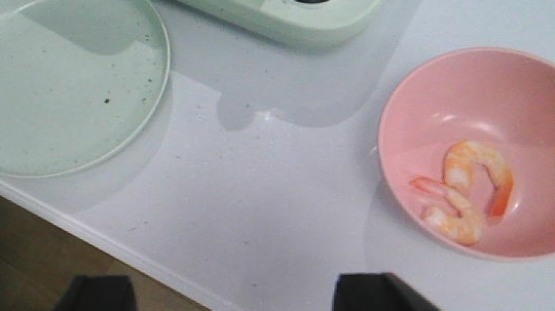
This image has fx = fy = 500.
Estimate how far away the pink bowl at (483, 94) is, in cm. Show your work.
Actual size ≈ 12.5 cm
Opposite edges: (466, 49), (466, 251)
Apparent size = 251 - 49 = 202 px
Depth = focal length × actual size / apparent size = 500 × 12.5 / 202 = 30.9 cm
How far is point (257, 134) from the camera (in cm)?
37.6
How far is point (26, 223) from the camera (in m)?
1.20
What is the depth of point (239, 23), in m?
0.37
